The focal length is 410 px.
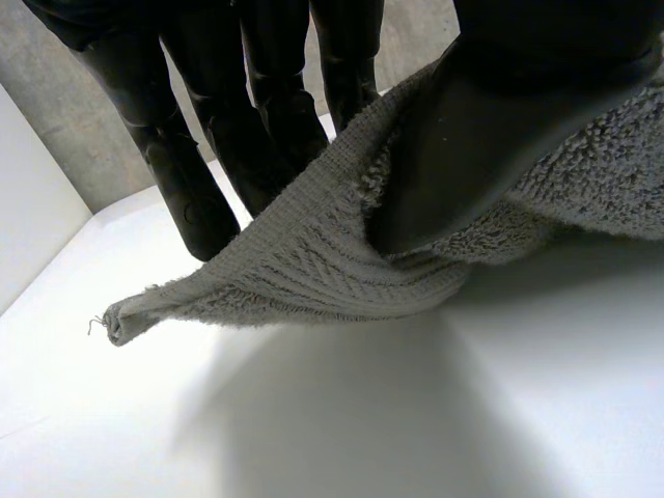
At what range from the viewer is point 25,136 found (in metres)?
0.59

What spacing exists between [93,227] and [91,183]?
0.14 metres

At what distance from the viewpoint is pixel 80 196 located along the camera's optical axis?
68.2cm

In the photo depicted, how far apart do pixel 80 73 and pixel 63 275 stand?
1.147 ft

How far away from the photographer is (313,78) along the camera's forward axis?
68.1 cm

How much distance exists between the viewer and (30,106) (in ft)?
2.02

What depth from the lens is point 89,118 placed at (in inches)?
25.12

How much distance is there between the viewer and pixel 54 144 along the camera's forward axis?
641 millimetres

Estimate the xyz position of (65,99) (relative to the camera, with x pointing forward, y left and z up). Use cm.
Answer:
(62.0, 41.0, 23.6)

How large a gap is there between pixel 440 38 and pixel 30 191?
2.226ft

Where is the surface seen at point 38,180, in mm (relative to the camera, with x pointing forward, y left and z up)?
(579, 422, 104)

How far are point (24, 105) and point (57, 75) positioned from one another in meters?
0.07

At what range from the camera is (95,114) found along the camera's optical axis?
2.090ft

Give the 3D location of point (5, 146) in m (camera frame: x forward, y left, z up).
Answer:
(0.538, 0.436, 0.141)

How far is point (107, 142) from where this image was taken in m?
0.66

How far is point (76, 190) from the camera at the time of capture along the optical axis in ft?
2.22
